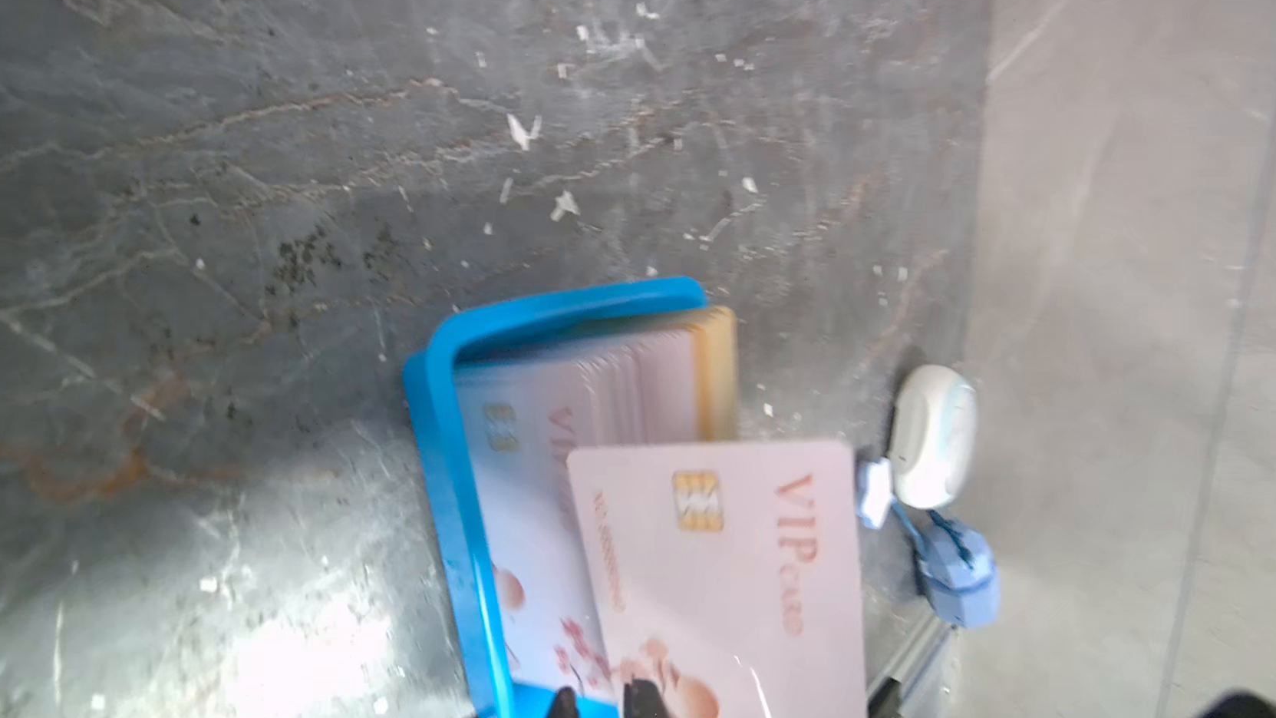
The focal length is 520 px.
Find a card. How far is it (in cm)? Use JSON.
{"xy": [717, 527], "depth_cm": 9.5}
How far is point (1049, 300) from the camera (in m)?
0.499
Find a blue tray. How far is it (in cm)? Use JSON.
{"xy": [518, 322], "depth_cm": 11.7}
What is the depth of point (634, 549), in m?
0.104
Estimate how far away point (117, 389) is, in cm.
10.3
